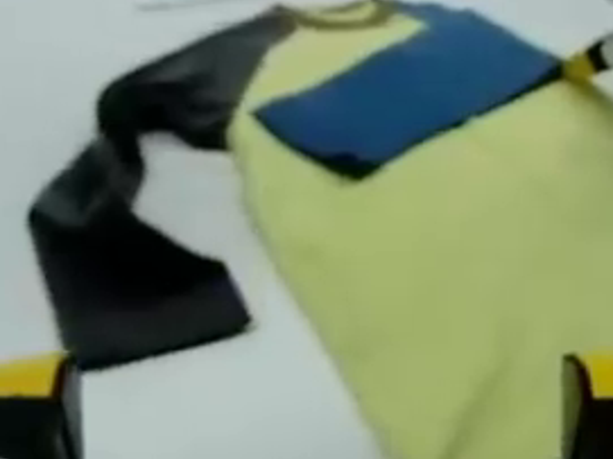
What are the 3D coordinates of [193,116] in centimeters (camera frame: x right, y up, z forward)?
(-7.3, 7.2, 29.8)

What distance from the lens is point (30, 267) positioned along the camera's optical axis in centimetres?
21.9

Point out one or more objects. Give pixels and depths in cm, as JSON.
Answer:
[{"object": "dark sleeve", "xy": [118, 238], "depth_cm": 23.3}]

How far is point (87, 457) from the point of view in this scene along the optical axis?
0.162 metres

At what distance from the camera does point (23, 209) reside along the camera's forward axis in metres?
0.245

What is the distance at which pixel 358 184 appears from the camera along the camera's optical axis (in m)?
0.276

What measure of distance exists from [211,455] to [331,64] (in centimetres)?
29.8

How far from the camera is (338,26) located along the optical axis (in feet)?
1.368

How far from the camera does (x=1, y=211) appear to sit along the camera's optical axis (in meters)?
0.242

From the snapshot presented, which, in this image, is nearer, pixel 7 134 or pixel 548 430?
pixel 548 430

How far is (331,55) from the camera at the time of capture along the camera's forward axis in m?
0.377

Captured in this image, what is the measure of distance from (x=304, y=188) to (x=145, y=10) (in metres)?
0.305

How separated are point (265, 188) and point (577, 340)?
0.186m

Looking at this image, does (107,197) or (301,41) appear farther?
(301,41)

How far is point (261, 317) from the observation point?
21.6cm

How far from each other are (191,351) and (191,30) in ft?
1.035

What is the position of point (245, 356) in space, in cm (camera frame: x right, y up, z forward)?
(-2.6, -5.5, 20.2)

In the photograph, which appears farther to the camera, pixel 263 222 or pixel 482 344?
pixel 263 222
